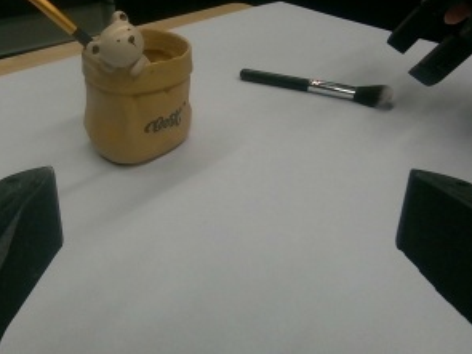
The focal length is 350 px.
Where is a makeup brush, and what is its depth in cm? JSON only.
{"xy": [368, 95], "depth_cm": 34.0}
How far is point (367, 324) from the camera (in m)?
0.172
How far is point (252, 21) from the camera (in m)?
0.551
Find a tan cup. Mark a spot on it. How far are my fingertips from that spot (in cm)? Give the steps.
Where the fingertips would meet: pixel (225, 185), depth ≈ 11.4 cm
Tan cup: pixel (136, 109), depth ≈ 23.4 cm
Ahead = object depth − fingertip depth = 23.4 − 11.4 = 12.0 cm
Right of the fingertips ≈ -4.9 cm
Down from the fingertips ≈ -4.3 cm
Total distance = √(ahead² + right² + down²) = √(12.0² + (-4.9)² + (-4.3)²) = 13.7 cm
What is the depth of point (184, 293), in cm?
18.2
